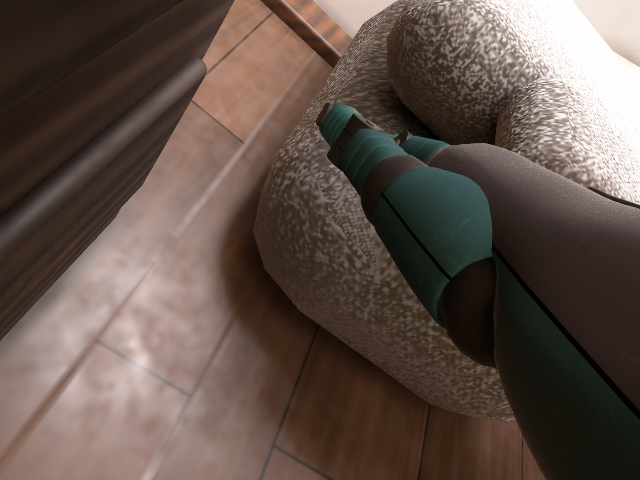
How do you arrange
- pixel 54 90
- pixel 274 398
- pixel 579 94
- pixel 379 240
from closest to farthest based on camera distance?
pixel 54 90
pixel 579 94
pixel 379 240
pixel 274 398

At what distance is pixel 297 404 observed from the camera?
0.668 meters

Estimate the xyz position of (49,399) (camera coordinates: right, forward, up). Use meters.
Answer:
(-0.304, 0.491, -0.179)

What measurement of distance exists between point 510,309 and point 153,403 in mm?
574

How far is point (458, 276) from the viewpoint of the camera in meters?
0.084

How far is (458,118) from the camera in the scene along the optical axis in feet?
1.654

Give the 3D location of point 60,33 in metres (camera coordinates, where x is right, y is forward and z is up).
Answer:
(-0.068, 0.114, 0.054)

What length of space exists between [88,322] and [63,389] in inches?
3.23

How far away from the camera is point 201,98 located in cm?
81.7

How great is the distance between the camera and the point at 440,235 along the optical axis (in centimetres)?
8.9

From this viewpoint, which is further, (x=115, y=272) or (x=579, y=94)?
(x=115, y=272)

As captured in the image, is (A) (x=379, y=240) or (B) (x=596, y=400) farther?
(A) (x=379, y=240)

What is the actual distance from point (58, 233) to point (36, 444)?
0.327 m

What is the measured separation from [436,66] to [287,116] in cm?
51.5

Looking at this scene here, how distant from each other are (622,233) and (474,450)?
0.925 m

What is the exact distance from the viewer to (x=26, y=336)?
503 millimetres

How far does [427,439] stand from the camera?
31.16 inches

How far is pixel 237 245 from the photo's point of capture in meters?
0.726

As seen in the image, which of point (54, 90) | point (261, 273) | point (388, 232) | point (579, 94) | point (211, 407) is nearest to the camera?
point (388, 232)

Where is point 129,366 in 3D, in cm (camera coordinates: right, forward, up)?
(-24.2, 55.3, -16.0)

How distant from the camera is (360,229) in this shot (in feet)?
1.730

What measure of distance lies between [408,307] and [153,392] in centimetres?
34.3

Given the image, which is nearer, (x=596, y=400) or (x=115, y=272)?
(x=596, y=400)
